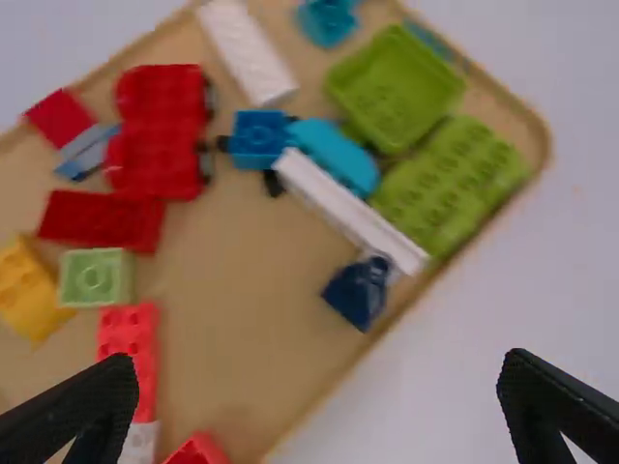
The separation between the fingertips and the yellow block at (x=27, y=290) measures 0.205 m.
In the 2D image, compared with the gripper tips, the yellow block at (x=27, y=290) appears higher.
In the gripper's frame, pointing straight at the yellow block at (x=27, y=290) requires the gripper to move down.
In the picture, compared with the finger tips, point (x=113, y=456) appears lower.
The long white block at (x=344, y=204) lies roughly 0.127 m from the fingertips.
